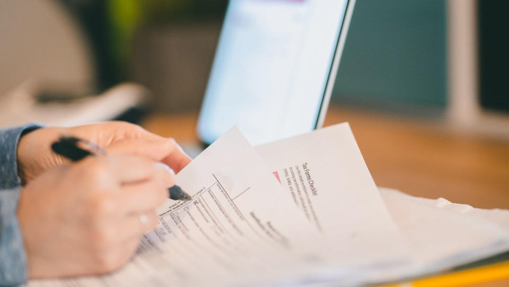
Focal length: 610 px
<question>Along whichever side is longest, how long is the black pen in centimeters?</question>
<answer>Roughly 13.0 centimeters.</answer>
